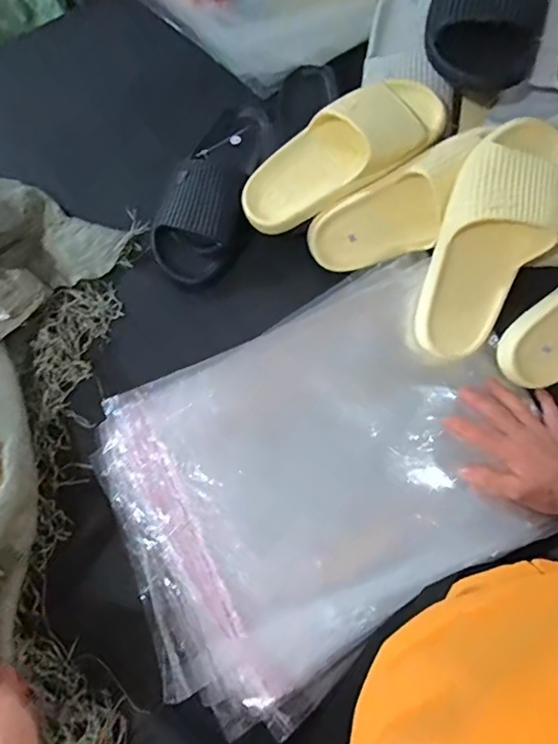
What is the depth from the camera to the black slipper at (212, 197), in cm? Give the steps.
Edges: (252, 105), (185, 287)
Physical size across the view ≈ 24.2 cm
Apparent size = √((252 − 185)² + (287 − 105)²) = 194 px
Focal length ≈ 530 px
Depth = focal length × physical size ÷ apparent size = 530 × 24.2 ÷ 194 = 66.1 cm
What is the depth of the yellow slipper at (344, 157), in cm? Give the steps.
Edges: (243, 209), (434, 93)
Physical size across the view ≈ 24.9 cm
Apparent size = √((434 − 243)² + (209 − 93)²) = 223 px
Depth = focal length × physical size ÷ apparent size = 530 × 24.9 ÷ 223 = 59.2 cm
